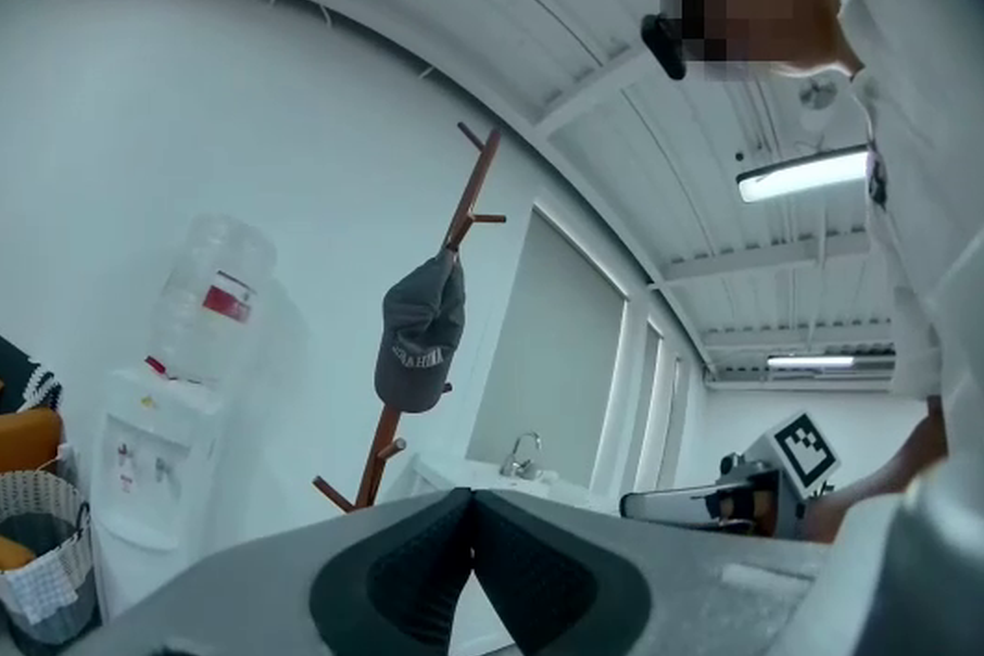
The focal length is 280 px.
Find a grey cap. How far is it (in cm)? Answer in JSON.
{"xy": [423, 308], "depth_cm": 40.4}
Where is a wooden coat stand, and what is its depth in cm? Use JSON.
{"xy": [386, 447], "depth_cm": 41.6}
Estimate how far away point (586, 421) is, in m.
2.197
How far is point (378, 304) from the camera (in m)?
1.119
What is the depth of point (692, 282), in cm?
230.8
